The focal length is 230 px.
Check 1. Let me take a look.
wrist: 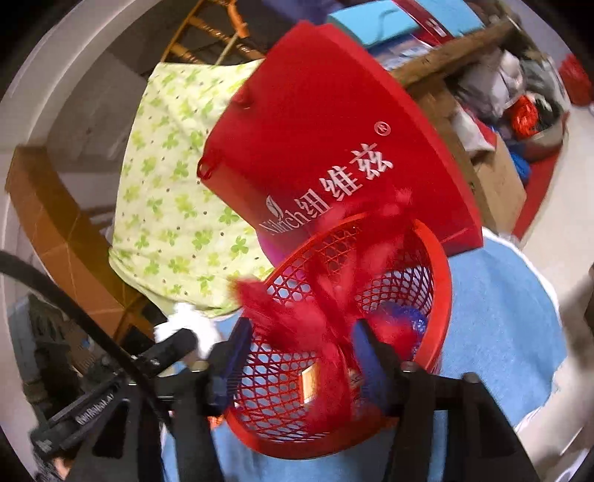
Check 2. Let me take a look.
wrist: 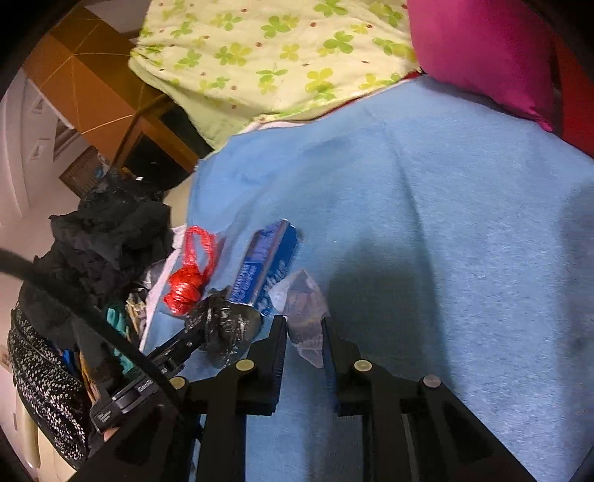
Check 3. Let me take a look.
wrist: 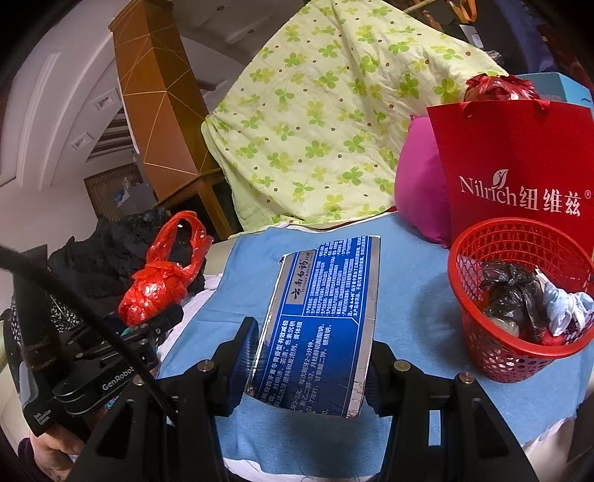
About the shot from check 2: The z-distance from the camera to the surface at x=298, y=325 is twelve centimetres.
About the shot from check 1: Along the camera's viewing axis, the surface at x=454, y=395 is six centimetres out.
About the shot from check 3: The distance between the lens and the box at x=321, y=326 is ten centimetres.
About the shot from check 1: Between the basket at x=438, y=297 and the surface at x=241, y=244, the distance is one hundred two centimetres.
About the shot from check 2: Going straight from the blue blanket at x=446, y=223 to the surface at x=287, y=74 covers sixty-nine centimetres.
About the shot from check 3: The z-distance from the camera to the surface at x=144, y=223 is ninety-eight centimetres.
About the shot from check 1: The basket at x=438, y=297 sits eleven centimetres from the camera.
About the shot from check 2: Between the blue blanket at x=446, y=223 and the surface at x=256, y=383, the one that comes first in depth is the surface at x=256, y=383.
